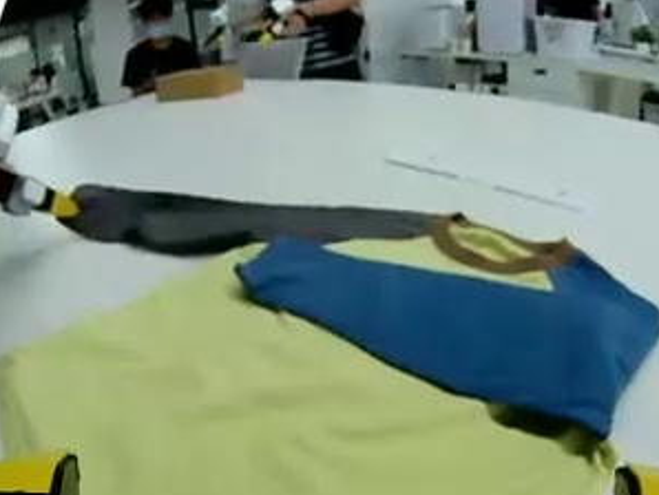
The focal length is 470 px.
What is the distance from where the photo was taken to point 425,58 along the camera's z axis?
2.737 meters

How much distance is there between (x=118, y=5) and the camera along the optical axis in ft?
14.748

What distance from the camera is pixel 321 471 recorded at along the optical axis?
21.3cm

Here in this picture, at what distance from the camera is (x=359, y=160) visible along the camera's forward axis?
67.2 centimetres

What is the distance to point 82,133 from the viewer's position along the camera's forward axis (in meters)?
1.204

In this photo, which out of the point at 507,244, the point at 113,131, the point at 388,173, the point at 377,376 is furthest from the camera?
the point at 113,131

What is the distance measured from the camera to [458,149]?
69.0 centimetres

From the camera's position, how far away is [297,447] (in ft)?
0.750

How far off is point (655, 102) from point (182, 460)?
5.091 meters

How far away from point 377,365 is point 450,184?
0.335 m

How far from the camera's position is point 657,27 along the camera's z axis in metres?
4.086

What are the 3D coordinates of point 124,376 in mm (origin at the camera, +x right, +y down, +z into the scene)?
(-137, 86, 284)

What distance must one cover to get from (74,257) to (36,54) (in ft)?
17.748

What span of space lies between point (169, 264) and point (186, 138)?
579 mm

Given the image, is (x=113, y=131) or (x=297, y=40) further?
(x=297, y=40)

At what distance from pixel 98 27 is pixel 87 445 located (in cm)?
556.1

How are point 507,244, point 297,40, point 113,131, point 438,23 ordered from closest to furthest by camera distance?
point 507,244 < point 113,131 < point 297,40 < point 438,23

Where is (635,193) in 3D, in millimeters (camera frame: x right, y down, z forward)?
(384, -69, 496)

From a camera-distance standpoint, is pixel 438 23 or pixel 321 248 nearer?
pixel 321 248

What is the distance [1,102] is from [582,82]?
2.519 meters

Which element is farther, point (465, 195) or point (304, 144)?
point (304, 144)

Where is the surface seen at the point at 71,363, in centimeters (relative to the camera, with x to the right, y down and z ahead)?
(-18.7, 8.4, 29.6)

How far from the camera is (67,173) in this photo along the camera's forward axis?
2.672 ft
